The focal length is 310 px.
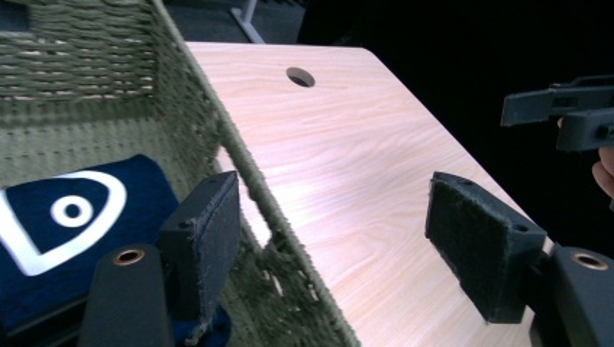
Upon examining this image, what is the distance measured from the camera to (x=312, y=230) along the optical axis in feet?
1.068

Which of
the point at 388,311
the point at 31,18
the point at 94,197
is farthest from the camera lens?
the point at 388,311

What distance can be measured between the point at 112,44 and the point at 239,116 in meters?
0.151

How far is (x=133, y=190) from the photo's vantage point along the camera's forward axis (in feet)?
0.724

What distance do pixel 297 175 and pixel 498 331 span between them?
284 mm

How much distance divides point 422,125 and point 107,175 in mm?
502

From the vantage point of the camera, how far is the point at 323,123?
17.67 inches

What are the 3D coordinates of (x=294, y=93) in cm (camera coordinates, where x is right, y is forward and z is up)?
(-1.6, 46.7, 11.9)

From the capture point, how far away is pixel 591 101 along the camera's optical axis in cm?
23.8

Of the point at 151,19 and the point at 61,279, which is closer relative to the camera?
the point at 61,279

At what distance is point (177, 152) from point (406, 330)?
0.281 metres

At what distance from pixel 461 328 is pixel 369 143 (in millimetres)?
258

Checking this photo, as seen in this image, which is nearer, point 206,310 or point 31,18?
point 206,310

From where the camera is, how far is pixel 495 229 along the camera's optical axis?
0.236ft

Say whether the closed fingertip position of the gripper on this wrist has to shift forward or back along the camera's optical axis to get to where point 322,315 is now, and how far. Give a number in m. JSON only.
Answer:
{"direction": "forward", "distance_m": 0.047}

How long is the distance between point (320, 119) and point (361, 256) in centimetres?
20.8

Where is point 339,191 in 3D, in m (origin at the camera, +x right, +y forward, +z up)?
(0.041, 0.378, -0.023)

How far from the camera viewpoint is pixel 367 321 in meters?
0.288

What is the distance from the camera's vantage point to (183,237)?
0.067 meters

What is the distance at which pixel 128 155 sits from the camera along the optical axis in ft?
0.946

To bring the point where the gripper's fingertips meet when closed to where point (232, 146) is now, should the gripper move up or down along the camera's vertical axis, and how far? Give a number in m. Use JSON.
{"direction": "up", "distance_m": 0.023}

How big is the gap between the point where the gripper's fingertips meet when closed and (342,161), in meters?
0.305

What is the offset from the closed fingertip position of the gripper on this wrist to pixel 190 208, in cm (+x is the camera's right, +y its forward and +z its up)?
(-3.8, -3.7, -0.2)

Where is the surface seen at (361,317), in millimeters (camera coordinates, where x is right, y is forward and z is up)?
(52, 288, -134)

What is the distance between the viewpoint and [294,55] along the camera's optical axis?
536mm

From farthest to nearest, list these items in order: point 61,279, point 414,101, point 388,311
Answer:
point 414,101, point 388,311, point 61,279

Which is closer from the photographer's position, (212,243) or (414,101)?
(212,243)
